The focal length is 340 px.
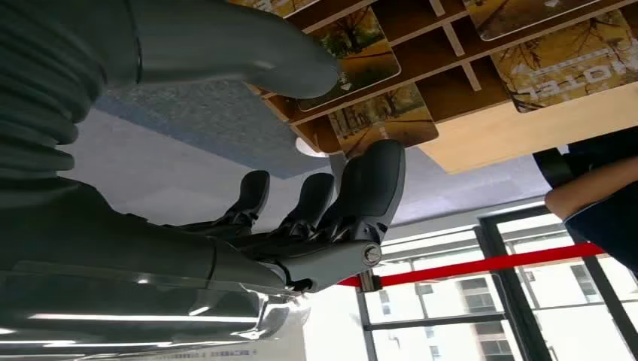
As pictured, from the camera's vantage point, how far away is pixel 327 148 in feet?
0.879
